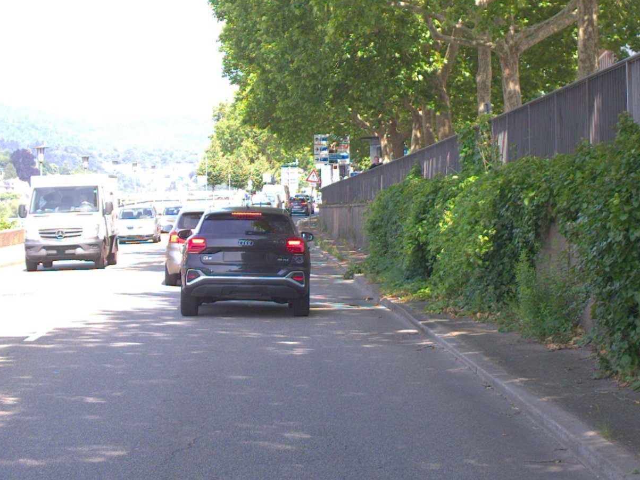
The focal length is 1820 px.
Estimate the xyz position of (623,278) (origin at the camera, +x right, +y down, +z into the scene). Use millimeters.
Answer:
(2237, 284, 13502)

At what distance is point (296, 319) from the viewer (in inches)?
954

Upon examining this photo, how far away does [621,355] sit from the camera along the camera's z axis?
14.4m

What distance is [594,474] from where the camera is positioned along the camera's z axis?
1053 cm

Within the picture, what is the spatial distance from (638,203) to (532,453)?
2.49 meters

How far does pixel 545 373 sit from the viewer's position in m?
15.2

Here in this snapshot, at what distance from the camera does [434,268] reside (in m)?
28.9

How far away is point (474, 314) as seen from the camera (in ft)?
73.4

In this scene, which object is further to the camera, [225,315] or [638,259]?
[225,315]

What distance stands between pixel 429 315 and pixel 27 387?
8960mm

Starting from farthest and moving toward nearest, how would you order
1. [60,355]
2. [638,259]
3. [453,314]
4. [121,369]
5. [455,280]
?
[455,280], [453,314], [60,355], [121,369], [638,259]

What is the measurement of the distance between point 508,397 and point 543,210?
223 inches

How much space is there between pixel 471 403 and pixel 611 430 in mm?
2898

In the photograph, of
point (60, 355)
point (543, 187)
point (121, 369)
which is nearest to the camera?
point (121, 369)

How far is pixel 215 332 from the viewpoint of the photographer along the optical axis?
2169 cm

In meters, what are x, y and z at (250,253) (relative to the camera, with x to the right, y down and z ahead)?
(-0.94, 0.18, 24.43)

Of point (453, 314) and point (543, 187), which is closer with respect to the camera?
point (543, 187)

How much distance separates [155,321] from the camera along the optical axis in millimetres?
23463

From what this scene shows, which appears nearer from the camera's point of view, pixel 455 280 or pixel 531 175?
pixel 531 175

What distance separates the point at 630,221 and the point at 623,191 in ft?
2.35

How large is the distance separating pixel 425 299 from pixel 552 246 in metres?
8.07

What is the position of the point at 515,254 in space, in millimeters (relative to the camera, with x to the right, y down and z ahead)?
(2292, 169, 21404)

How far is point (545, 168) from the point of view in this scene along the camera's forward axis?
20.3 metres
